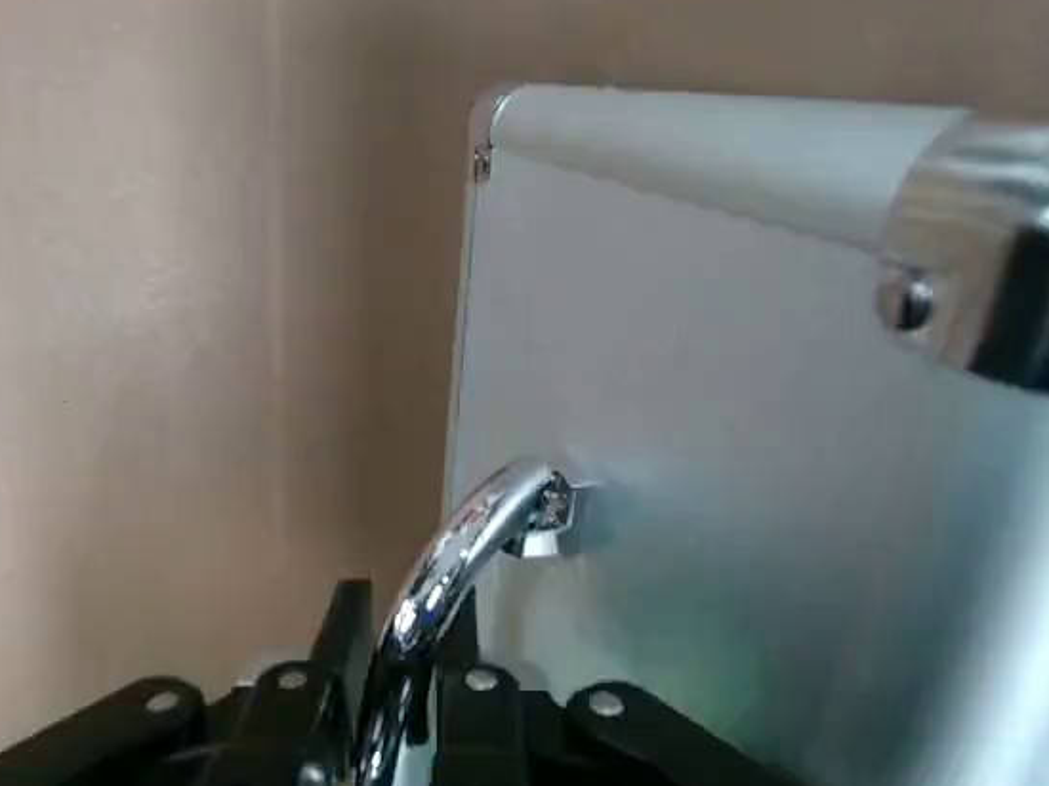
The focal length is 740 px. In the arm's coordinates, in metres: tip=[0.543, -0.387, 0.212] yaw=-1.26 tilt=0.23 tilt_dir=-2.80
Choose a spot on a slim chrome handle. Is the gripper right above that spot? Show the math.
Slim chrome handle: at (449, 582)
Where the gripper would land: (408, 620)
Gap right in the image ≈ 0.008 m
Gap up in the image ≈ 0.016 m
Image right, in the arm's axes = (cos(yaw), sin(yaw)) = (cos(-1.26), sin(-1.26)) = (0.306, -0.952)
Image up, in the arm's axes = (-sin(yaw), cos(yaw)) = (0.952, 0.306)
Move = gap right · image right + gap up · image up = 0.008 · (0.306, -0.952) + 0.016 · (0.952, 0.306) = (0.018, -0.003) m
Target = tip + move = (0.543, -0.387) + (0.018, -0.003) = (0.561, -0.390) m
Distance to move = √(0.018² + (-0.003)²) = 0.018 m
Lined up (within 0.02 m)? 0.018 < 0.02, so yes
